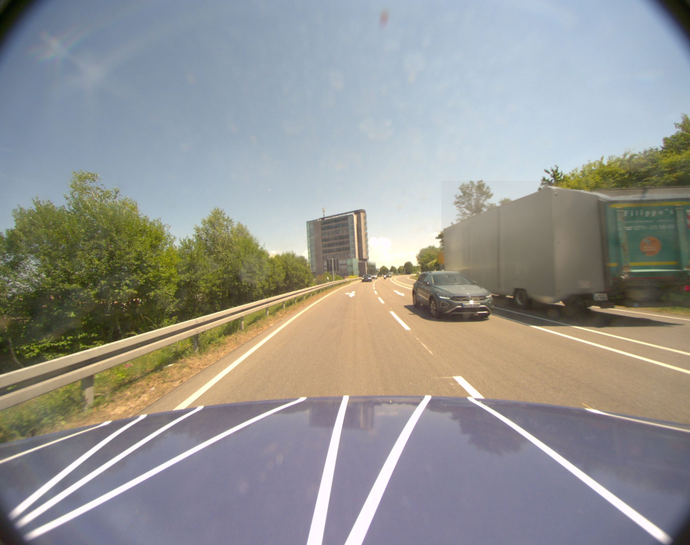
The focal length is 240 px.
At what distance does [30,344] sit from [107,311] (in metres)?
2.88

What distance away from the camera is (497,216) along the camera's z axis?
24.7 metres

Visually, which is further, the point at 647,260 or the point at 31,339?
the point at 31,339

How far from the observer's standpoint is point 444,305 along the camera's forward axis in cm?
879

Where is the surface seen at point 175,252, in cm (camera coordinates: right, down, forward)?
(-1073, -140, 1519)

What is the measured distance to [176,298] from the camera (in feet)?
59.8

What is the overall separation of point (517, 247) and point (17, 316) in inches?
791

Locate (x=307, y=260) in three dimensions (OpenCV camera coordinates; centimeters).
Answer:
(-861, -325, 5394)

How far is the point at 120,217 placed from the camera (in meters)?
14.7

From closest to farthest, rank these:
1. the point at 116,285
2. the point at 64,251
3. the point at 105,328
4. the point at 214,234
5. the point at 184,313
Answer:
the point at 64,251
the point at 116,285
the point at 105,328
the point at 184,313
the point at 214,234

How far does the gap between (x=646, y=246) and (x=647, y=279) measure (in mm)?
680

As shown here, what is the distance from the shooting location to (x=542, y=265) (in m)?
7.95

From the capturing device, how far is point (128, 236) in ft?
41.9

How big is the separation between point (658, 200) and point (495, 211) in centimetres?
2208

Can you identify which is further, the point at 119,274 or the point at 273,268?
the point at 273,268

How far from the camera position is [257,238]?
3244cm

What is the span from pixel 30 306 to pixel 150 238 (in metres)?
5.55

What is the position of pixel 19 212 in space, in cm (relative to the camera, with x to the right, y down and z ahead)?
(-1399, -268, 1037)

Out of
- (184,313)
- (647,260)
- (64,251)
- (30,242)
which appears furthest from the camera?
(184,313)

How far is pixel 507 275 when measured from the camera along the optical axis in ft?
32.3

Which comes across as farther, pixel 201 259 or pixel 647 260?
pixel 201 259

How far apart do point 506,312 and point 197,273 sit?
20.0 m

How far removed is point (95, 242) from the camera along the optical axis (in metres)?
12.5
